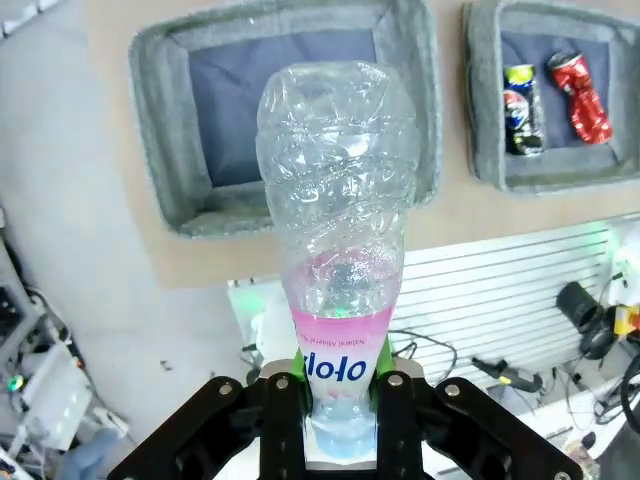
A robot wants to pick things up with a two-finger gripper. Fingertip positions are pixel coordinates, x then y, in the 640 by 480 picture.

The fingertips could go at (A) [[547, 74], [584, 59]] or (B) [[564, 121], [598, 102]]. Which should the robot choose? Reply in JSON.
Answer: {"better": "B", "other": "off_balance"}

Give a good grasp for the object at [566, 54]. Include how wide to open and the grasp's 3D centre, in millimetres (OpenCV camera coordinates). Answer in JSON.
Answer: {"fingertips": [[557, 123], [597, 92]], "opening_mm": 89, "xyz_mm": [334, -182, 369]}

